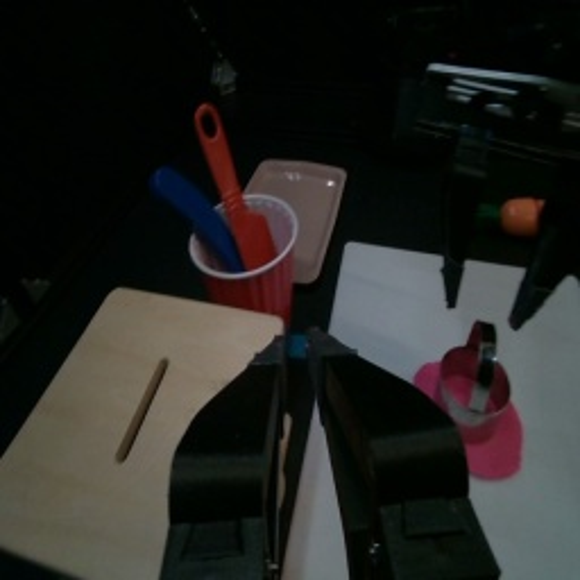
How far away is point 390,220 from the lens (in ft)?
1.610

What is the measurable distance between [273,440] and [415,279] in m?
0.372

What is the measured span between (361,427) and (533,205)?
467 millimetres

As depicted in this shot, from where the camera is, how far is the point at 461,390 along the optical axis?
30.4 centimetres

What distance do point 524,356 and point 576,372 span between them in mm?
44

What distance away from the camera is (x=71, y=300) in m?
0.444

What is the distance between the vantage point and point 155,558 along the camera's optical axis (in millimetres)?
171

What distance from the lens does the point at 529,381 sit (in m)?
0.332

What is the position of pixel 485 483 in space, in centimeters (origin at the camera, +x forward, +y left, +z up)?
(28.2, -15.8, -11.6)

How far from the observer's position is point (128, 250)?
496mm

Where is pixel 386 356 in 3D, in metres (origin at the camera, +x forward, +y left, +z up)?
(0.361, -0.098, -0.050)

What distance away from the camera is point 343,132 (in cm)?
64.4

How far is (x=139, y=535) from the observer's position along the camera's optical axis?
17.8 cm

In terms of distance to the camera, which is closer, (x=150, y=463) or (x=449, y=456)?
(x=449, y=456)

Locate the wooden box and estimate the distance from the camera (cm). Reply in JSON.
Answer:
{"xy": [128, 433], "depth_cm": 21.1}

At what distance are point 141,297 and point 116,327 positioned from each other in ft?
0.086

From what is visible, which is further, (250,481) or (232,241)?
(232,241)

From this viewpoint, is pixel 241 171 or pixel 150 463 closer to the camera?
pixel 150 463
